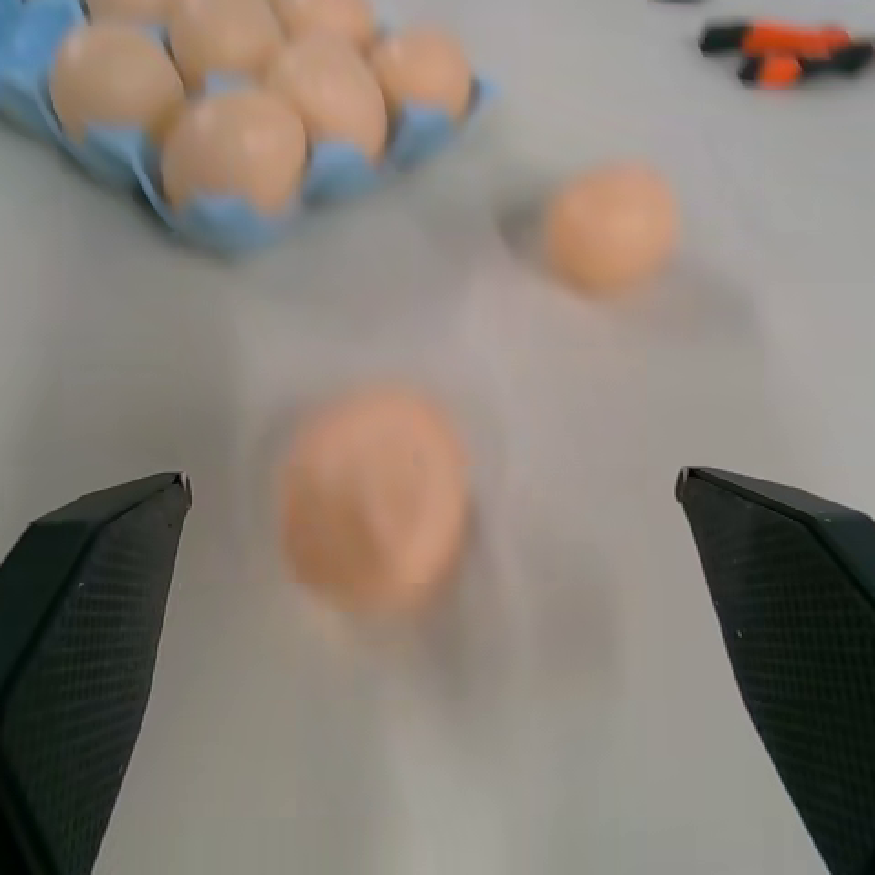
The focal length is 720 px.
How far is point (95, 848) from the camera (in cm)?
7.0
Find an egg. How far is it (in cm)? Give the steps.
Position in the image: (114, 79)
Opposite edges: (50, 81), (181, 81)
Apparent size = 181 - 50 = 131 px
True size ≈ 3.9 cm
Distance = focal length · true size / apparent size = 720 · 3.9 / 131 = 21.4 cm
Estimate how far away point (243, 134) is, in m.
0.201
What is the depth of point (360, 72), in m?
0.229
